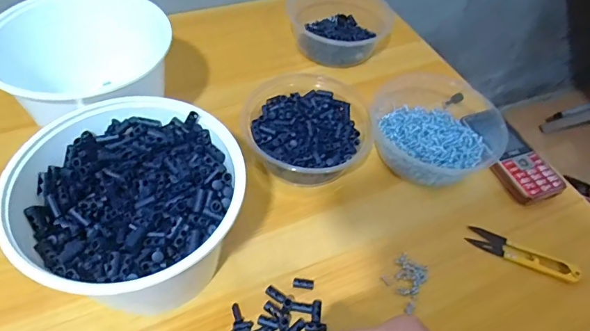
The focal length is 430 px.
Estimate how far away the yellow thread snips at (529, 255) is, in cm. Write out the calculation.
Edges: (468, 228), (581, 274)
Real size: about 12.0 cm
Size in pixels = sqrt((581 - 468)^2 + (274 - 228)^2) = 122 px
Distance from the camera = focal length * real size / size in pixels = 430 * 12.0 / 122 = 42.3 cm
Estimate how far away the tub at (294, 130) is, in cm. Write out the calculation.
Edges: (243, 129), (371, 129)
Real size: about 14.0 cm
Size in pixels = 371 - 243 = 128 px
Distance from the camera = focal length * real size / size in pixels = 430 * 14.0 / 128 = 47.0 cm
